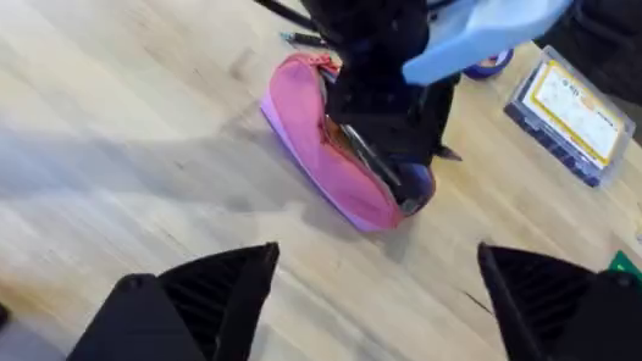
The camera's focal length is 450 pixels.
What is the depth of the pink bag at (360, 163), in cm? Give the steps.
Physical span ≈ 21.9 cm
Opposite edges: (277, 70), (406, 215)
Span in pixels = √((406 - 277)² + (215 - 70)²) = 194 px
Distance from the camera = focal length × physical span / span in pixels = 450 × 21.9 / 194 = 50.8 cm
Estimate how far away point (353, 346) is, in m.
0.499
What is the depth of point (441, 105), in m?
0.323
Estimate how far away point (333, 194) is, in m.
0.505
